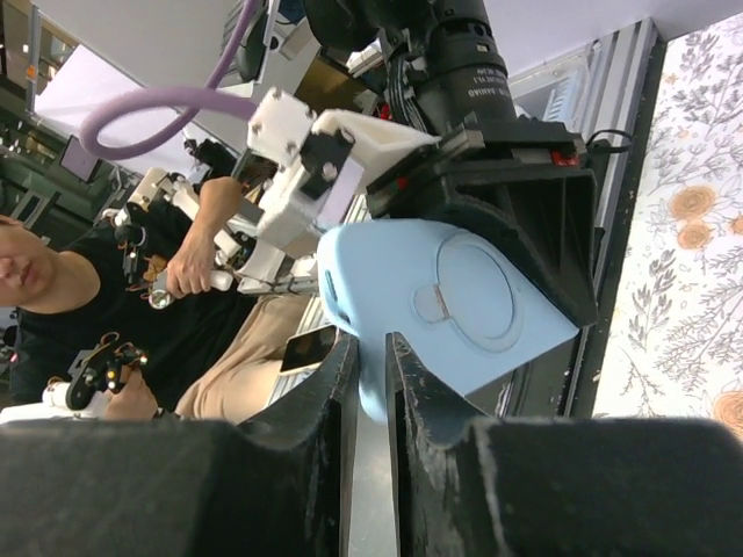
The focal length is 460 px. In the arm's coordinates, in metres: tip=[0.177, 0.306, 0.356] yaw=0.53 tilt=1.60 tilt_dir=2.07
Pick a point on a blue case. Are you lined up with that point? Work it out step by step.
Blue case: at (426, 281)
Spot straight below the gripper: (690, 535)
Gap right in the picture: about 0.005 m, after correcting for the viewing angle (in raw pixels, the point is left of the landing spot)
Gap up in the picture: about 0.044 m
Picture right, in the arm's axes = (cos(yaw), sin(yaw)) = (cos(0.53), sin(0.53)) = (0.863, 0.506)
Picture up, in the arm's axes = (-sin(yaw), cos(yaw)) = (-0.506, 0.863)
Move = gap right * picture right + gap up * picture up = 0.005 * (0.863, 0.506) + 0.044 * (-0.506, 0.863) = (-0.018, 0.041) m
Goal = tip + move = (0.177, 0.306) + (-0.018, 0.041) = (0.159, 0.347) m
Length of the move = sqrt((-0.018)^2 + 0.041^2) = 0.045 m
Lined up (within 0.02 m)? 0.045 >= 0.02, so no
